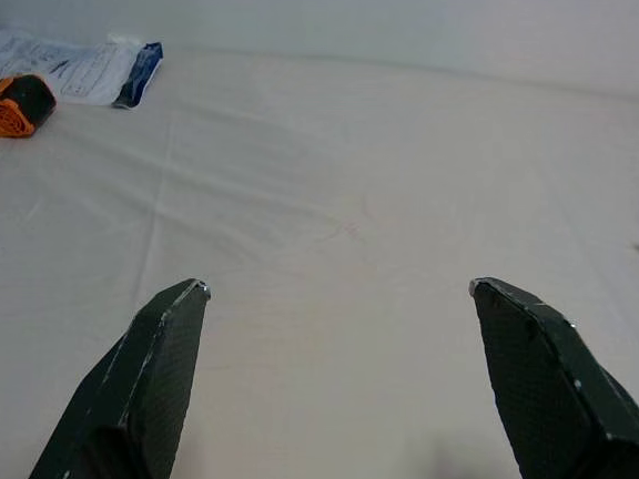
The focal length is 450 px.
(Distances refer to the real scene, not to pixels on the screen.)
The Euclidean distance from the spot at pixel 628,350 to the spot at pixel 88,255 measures 541 millimetres.
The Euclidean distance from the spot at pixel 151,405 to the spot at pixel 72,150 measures 633 millimetres.
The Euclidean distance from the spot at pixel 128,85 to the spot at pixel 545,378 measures 769 millimetres.
